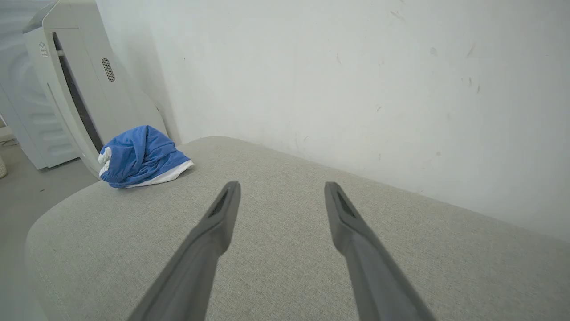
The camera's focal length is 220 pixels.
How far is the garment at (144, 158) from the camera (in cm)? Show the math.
True size ≈ 12.3 cm
Edges: (139, 126), (148, 184)
Apparent size = √((148 - 139)² + (184 - 126)²) = 59 px
Distance from the camera = focal length · true size / apparent size = 220 · 12.3 / 59 = 45.9 cm
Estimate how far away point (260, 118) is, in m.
0.785
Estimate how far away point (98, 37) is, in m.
0.785
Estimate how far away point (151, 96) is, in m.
1.180
